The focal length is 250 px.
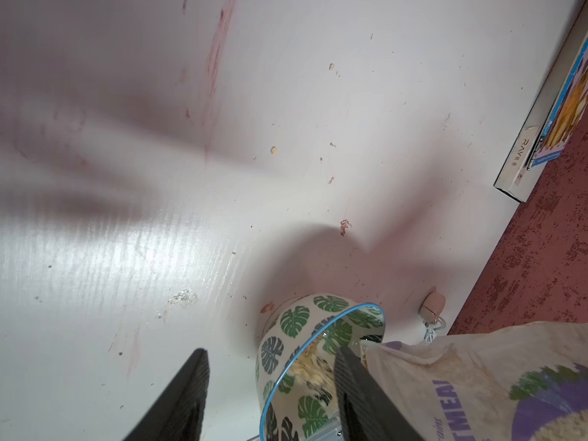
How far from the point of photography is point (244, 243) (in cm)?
16.1

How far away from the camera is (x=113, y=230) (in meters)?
0.110

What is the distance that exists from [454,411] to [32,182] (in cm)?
24.3

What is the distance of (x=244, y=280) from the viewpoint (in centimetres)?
17.3

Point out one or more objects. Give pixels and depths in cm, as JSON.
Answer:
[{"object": "breakfast bowl", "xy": [288, 335], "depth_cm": 15.9}, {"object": "worktop", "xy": [113, 248], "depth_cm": 11.3}]

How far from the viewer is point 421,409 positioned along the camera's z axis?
0.160 m

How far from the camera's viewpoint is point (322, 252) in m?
0.216

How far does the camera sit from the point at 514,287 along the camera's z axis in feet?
2.073

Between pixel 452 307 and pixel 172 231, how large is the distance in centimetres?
63.6

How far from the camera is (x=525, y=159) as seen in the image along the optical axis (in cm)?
40.6

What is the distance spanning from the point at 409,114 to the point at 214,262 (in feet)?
0.642

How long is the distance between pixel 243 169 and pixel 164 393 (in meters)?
0.105

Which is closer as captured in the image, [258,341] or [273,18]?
[273,18]

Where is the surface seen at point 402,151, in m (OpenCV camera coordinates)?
(0.097, -0.058, 0.235)

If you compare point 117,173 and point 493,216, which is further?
point 493,216

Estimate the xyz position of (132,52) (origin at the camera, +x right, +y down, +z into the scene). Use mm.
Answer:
(-65, -63, 92)

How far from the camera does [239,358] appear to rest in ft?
0.650

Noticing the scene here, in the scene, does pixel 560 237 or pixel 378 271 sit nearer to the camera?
pixel 378 271
